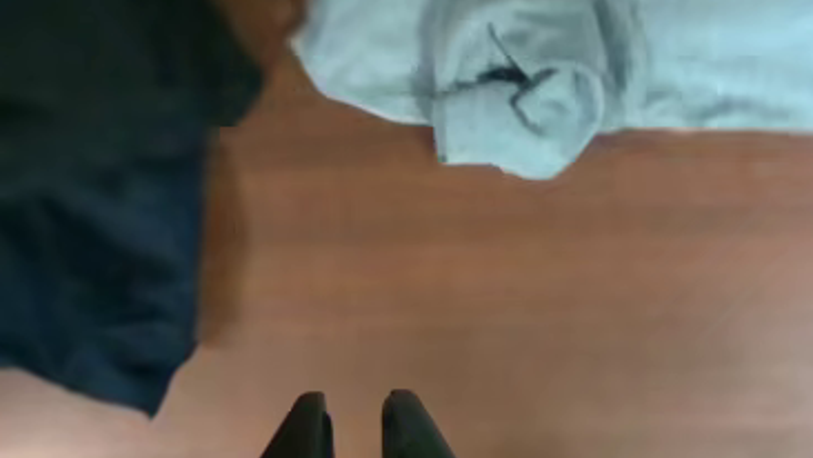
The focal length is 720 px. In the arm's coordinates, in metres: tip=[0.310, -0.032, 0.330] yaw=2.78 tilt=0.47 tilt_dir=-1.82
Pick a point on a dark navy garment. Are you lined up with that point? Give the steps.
Dark navy garment: at (23, 270)
Going straight down, the gripper lands at: (396, 237)
Gap right in the image ≈ -0.211 m
Gap up in the image ≈ -0.018 m
Image right, in the arm's axes = (cos(yaw), sin(yaw)) = (cos(2.78), sin(2.78)) = (-0.935, 0.354)
Image up, in the arm's axes = (-sin(yaw), cos(yaw)) = (-0.354, -0.935)
Move = gap right * image right + gap up * image up = -0.211 * (-0.935, 0.354) + (-0.018) * (-0.354, -0.935) = (0.204, -0.058) m
Goal = tip + move = (0.310, -0.032) + (0.204, -0.058) = (0.514, -0.090) m
Length of the move = sqrt(0.204^2 + (-0.058)^2) = 0.212 m
Lined up (within 0.02 m)? 0.212 >= 0.02, so no
